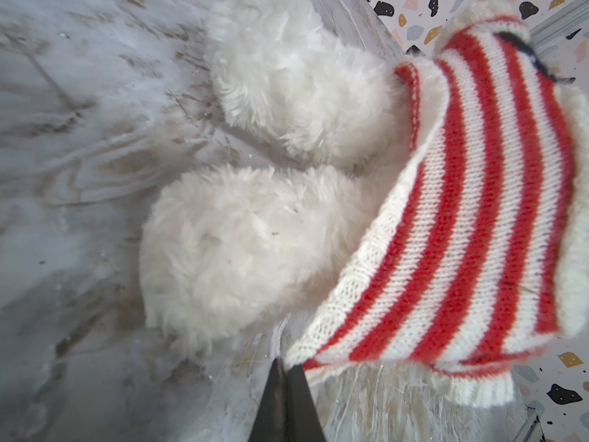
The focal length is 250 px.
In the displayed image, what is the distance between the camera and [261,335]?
0.139m

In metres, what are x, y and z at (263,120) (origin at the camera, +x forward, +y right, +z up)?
(0.142, -0.018, 0.052)

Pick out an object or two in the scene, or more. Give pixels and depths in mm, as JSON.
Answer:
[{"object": "sweater", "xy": [472, 214], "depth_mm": 99}]

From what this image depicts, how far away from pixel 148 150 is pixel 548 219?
17.6cm

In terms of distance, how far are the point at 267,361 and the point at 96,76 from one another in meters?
0.162

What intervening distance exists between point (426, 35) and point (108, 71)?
71.1 centimetres

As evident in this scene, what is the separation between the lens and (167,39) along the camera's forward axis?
154 mm

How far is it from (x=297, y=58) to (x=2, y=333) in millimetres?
153

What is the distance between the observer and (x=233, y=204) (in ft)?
0.302

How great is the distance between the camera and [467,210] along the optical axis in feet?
0.324

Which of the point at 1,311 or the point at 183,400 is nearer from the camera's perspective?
the point at 1,311

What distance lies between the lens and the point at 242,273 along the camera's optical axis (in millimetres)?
89

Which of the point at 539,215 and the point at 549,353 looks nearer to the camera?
the point at 539,215

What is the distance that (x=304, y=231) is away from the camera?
3.85 inches

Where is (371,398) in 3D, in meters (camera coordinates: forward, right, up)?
(0.186, 0.059, -0.127)

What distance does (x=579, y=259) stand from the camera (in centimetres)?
9.3

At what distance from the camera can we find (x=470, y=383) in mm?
106

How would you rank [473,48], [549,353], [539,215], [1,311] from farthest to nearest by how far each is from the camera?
[549,353] → [473,48] → [539,215] → [1,311]
